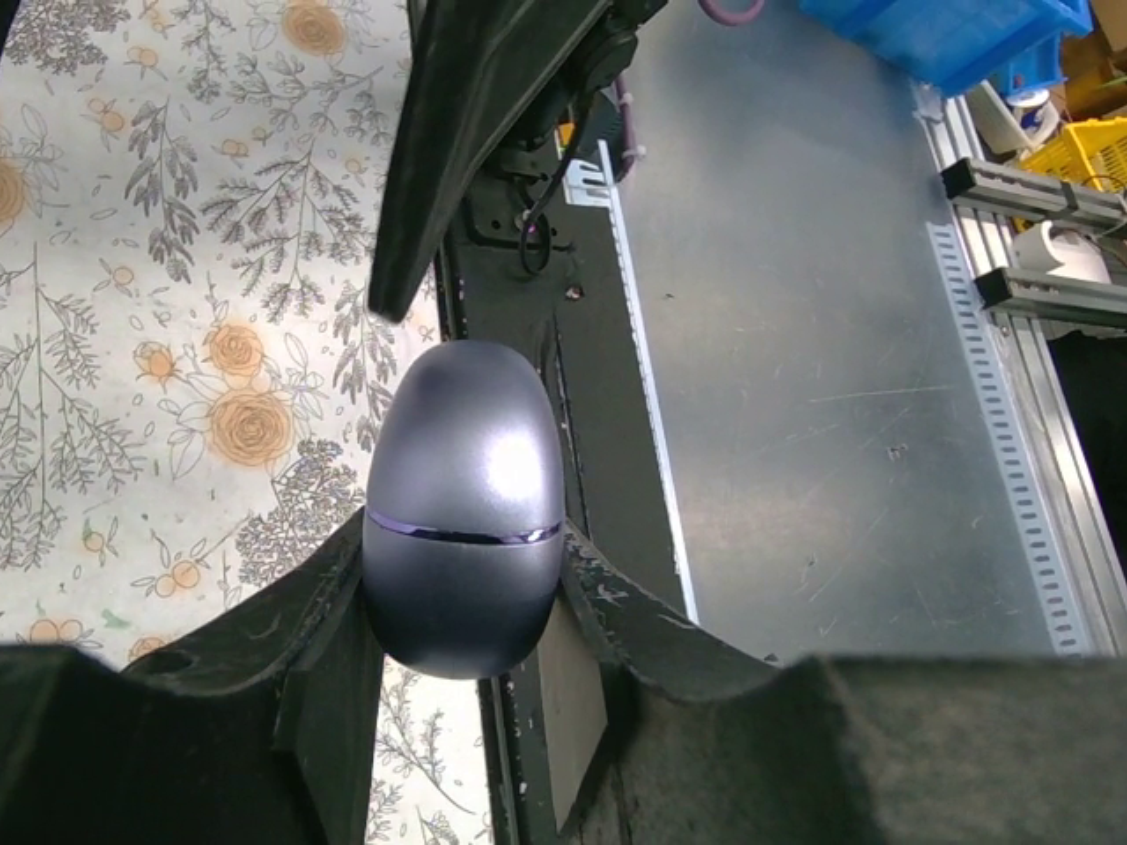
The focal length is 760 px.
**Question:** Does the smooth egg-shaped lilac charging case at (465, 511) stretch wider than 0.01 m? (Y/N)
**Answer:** Y

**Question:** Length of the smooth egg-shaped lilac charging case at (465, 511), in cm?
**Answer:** 5 cm end to end.

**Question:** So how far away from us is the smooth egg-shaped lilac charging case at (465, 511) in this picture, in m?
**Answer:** Somewhere near 0.09 m.

